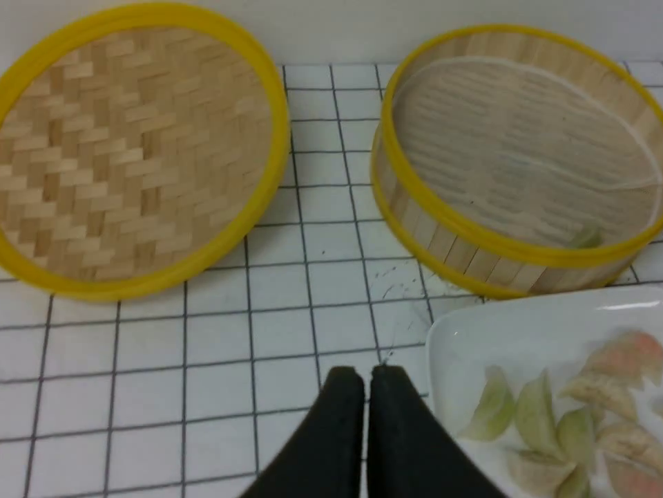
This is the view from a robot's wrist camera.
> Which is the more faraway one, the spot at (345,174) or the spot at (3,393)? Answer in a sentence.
I think the spot at (345,174).
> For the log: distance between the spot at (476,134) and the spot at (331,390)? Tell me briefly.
Around 48.6 cm.
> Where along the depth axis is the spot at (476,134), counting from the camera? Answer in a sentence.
The spot at (476,134) sits about 55.4 cm away.
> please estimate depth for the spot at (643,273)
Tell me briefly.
About 53.2 cm from the camera.
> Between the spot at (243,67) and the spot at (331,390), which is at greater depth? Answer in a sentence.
The more distant is the spot at (243,67).
